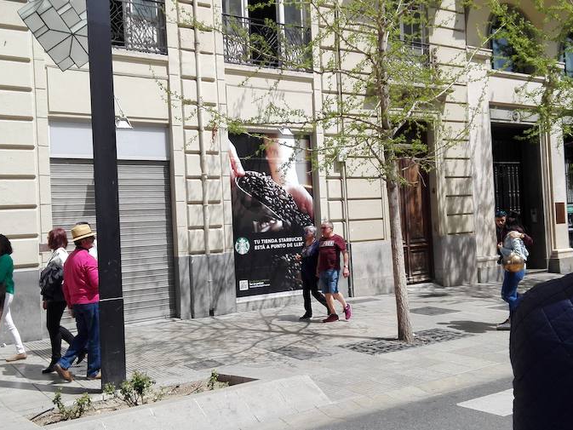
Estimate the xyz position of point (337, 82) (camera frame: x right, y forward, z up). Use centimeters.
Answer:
(112, 1363, 292)

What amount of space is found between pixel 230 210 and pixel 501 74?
902 centimetres

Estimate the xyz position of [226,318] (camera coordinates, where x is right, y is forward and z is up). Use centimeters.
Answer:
(-110, 1141, -190)

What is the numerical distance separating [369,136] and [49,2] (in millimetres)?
4867

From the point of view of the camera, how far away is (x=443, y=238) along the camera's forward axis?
1528 centimetres

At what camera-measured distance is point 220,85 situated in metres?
12.0

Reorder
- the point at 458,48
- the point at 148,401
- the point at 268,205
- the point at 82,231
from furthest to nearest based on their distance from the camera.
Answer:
the point at 458,48
the point at 268,205
the point at 82,231
the point at 148,401

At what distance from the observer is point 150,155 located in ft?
37.0

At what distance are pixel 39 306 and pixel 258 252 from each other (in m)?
4.39

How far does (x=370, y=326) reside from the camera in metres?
10.1

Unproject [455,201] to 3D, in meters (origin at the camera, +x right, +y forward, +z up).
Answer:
(4.22, 15.64, 0.34)

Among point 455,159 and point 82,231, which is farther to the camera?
point 455,159

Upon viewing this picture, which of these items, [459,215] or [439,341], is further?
[459,215]

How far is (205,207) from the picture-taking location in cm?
1165

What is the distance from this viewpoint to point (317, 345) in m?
8.82

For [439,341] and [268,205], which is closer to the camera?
[439,341]

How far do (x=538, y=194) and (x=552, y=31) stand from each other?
176 inches

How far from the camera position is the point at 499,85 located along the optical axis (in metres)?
16.4

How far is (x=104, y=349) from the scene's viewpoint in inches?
246

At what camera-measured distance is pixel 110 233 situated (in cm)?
633

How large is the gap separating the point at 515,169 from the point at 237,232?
387 inches

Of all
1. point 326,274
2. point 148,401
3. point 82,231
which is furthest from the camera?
point 326,274

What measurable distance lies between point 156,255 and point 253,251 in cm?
204
